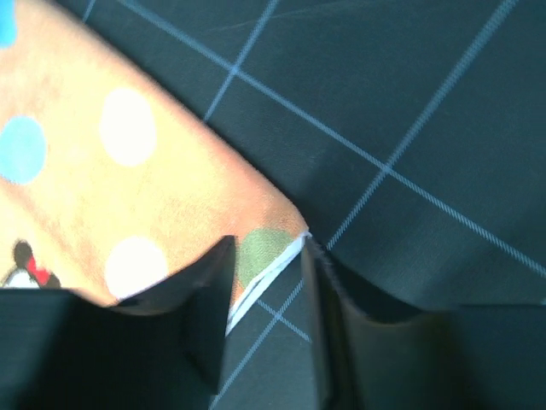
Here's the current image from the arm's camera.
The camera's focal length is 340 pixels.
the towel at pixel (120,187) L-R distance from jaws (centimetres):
left 10
